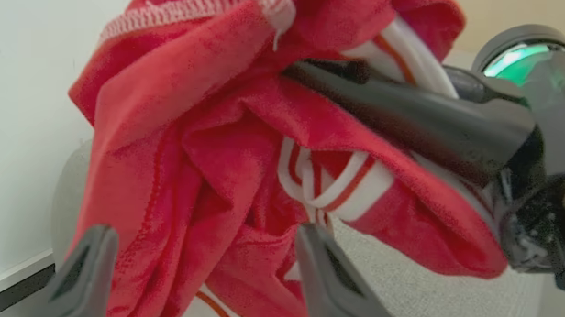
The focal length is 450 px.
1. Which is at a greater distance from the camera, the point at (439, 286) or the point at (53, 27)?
the point at (53, 27)
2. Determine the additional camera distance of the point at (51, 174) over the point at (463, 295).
approximately 25.2 centimetres
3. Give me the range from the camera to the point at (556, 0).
approximately 141.0 centimetres
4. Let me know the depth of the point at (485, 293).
approximately 43.6 centimetres
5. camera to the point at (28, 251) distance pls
approximately 69.0 centimetres
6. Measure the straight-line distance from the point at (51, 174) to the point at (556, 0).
approximately 140.4 centimetres
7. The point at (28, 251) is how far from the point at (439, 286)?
approximately 62.7 centimetres
